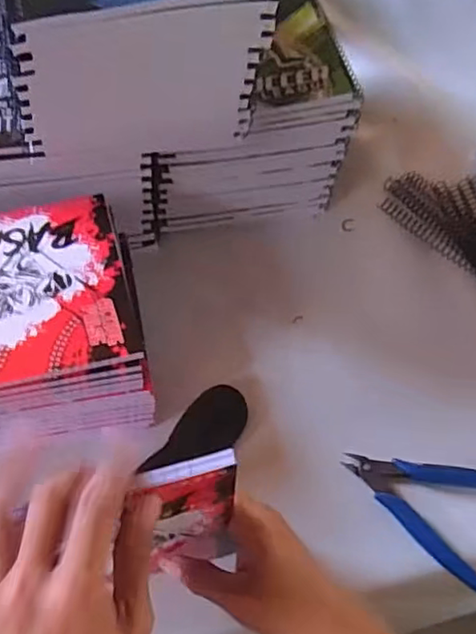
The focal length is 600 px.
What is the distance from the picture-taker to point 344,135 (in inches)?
20.12

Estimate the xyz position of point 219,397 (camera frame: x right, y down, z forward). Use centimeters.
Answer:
(-1.7, 7.3, 52.5)

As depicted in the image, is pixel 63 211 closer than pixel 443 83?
Yes

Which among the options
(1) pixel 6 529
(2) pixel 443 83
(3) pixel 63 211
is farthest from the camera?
(2) pixel 443 83

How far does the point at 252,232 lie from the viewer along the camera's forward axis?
56.3 centimetres

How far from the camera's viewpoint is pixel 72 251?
0.43 meters

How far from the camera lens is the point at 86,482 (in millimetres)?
263

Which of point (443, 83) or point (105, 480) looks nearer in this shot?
point (105, 480)

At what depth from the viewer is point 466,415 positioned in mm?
461

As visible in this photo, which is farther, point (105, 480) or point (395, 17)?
point (395, 17)

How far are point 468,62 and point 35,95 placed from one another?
0.53m

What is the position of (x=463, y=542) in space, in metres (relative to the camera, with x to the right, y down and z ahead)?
(0.150, 0.153, 0.405)

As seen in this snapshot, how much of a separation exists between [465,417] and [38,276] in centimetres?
33.0

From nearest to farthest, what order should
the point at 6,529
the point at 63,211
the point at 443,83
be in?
1. the point at 6,529
2. the point at 63,211
3. the point at 443,83

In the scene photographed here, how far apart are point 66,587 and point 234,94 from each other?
0.33 m

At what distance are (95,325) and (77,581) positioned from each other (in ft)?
0.62

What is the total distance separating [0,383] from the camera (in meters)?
0.37

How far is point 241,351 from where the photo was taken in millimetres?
489

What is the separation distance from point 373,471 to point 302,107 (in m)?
0.28

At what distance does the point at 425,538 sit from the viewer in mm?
403

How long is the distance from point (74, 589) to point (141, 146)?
1.075 feet

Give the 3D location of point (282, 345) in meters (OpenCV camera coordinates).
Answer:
(0.035, 0.025, 0.494)

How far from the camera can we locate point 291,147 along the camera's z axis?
510mm
